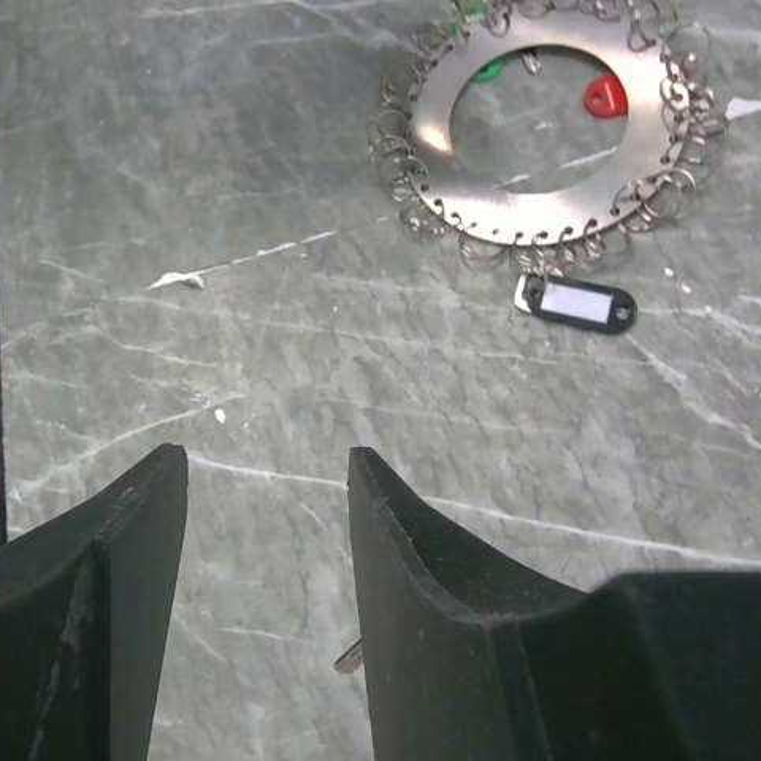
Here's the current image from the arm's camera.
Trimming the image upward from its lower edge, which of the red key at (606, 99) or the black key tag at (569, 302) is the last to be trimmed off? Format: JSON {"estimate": "the red key"}
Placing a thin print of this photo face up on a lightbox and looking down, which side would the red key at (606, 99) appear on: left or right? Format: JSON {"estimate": "right"}
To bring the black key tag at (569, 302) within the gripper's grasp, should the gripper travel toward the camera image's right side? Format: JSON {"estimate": "yes"}
